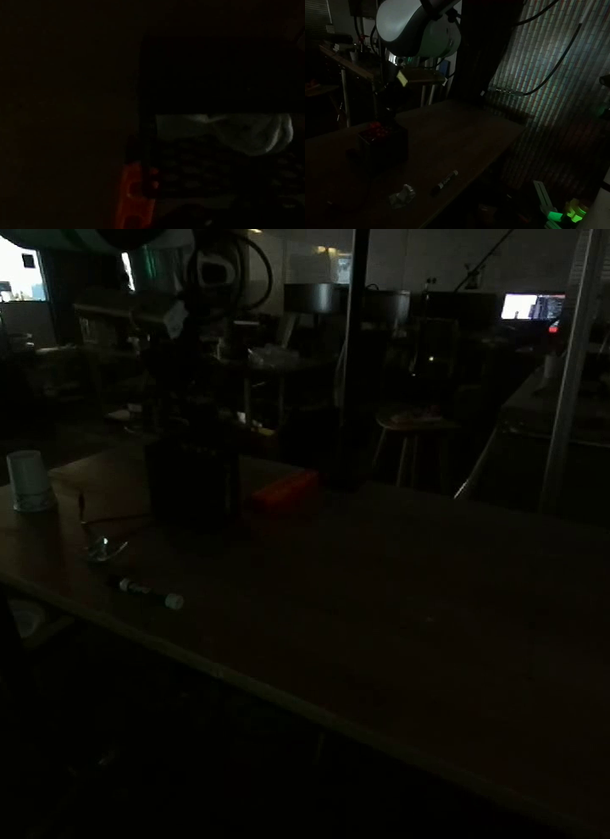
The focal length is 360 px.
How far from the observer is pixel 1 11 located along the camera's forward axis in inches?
12.56

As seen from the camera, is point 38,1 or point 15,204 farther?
point 15,204

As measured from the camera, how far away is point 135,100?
35.8 cm

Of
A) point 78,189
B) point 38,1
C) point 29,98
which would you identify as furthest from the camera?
point 78,189

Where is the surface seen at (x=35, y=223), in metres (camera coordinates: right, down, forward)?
(-0.140, 0.132, 0.435)

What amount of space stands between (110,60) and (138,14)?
0.05 m

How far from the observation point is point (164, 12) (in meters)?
0.32

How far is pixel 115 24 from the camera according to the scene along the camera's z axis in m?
0.32

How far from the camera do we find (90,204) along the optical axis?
42.2 centimetres

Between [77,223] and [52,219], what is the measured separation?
0.03 metres

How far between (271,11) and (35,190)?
12.28 inches

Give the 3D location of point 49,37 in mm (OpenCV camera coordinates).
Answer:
(-90, -67, 329)

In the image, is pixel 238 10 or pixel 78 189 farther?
pixel 78 189

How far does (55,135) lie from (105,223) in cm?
13.3

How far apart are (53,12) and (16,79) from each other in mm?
74

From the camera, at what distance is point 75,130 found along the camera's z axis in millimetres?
374

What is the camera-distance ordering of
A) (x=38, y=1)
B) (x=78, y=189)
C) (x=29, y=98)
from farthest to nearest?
(x=78, y=189), (x=29, y=98), (x=38, y=1)

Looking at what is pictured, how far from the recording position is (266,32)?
326mm

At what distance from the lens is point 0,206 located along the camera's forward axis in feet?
1.38

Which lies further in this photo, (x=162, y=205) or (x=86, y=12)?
(x=162, y=205)

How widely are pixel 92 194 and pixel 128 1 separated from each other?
0.22m

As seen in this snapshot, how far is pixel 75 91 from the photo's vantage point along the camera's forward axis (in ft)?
1.16

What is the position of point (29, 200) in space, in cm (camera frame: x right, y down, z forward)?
(-14.0, 10.0, 41.7)
